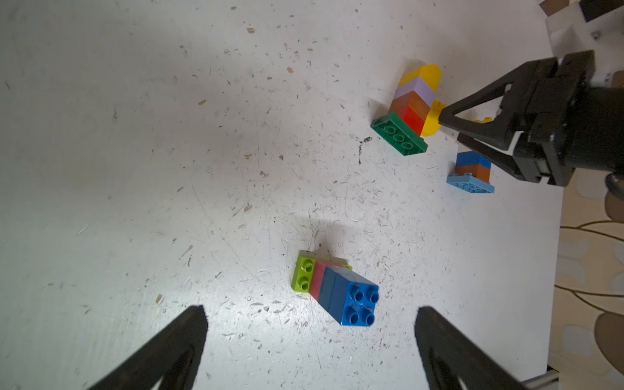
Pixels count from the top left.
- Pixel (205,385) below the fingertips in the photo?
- Yes
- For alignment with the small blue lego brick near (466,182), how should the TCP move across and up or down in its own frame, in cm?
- Right by 21.3 cm, then down by 3.1 cm
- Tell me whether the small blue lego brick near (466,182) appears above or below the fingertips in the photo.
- Above
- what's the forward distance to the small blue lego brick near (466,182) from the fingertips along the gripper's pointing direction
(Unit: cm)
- About 21.1 cm
